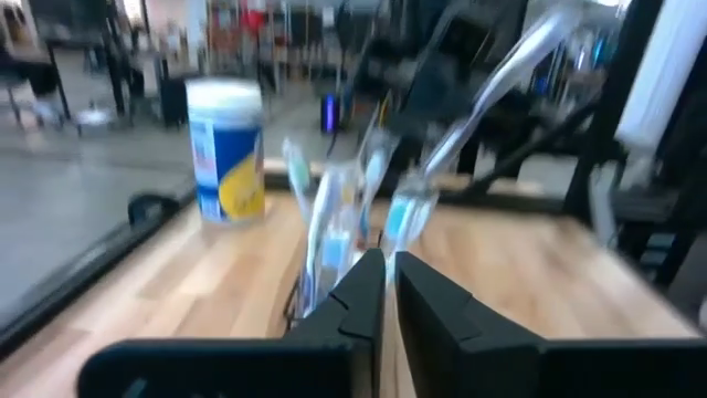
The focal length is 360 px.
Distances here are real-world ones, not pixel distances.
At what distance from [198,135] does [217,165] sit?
5.3cm

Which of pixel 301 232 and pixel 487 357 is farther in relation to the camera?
pixel 301 232

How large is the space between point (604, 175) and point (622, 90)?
6.42 inches

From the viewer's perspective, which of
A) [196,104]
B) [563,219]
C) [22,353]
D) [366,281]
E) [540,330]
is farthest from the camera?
[563,219]

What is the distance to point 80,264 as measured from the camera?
0.44 metres

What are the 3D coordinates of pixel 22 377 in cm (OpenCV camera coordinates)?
(-28.7, 15.0, 30.6)

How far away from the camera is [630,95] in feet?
2.02

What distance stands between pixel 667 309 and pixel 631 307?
0.05 meters

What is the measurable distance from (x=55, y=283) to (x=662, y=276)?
3.631 feet

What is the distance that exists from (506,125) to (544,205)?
44.8 centimetres

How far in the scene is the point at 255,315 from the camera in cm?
40.3

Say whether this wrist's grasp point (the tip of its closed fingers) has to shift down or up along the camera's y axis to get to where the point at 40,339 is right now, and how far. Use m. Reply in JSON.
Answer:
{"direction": "down", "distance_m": 0.114}

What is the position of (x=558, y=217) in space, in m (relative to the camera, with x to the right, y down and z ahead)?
(0.425, 0.029, 0.750)

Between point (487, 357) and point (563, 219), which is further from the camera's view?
point (563, 219)

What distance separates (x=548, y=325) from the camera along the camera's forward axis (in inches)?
16.60

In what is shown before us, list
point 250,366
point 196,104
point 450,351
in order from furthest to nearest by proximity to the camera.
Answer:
point 196,104 > point 450,351 > point 250,366

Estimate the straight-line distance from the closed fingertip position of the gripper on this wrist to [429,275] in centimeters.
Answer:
2.4

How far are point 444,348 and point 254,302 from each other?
1.300 ft

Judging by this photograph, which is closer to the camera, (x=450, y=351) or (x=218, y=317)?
(x=450, y=351)

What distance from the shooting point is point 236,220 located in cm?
60.8

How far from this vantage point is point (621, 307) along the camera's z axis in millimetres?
462

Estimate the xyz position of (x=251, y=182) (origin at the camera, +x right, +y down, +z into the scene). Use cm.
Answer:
(-17.7, -3.4, 60.0)

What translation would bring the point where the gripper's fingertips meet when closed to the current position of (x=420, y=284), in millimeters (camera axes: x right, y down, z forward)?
(4, -1, -29)

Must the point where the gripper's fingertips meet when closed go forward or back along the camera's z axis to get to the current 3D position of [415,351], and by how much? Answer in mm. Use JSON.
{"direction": "back", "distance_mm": 28}

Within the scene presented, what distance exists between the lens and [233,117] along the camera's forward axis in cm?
53.6

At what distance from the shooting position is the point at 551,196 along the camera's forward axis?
0.78 meters

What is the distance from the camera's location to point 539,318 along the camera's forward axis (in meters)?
0.43
